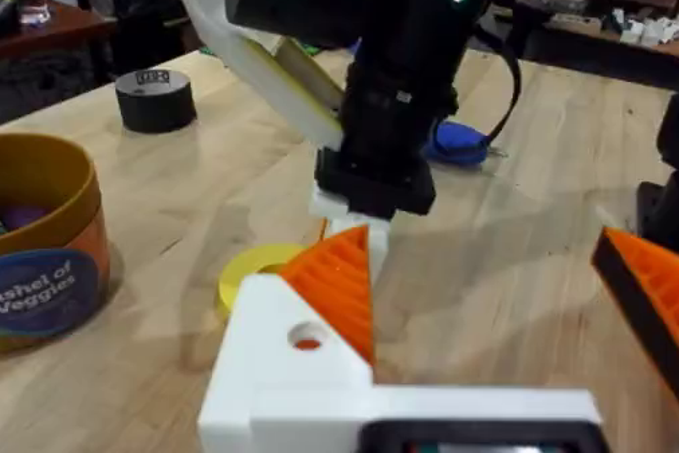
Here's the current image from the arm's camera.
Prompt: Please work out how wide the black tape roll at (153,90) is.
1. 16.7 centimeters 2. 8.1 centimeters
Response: 2.

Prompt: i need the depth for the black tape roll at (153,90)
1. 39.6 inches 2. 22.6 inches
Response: 2.

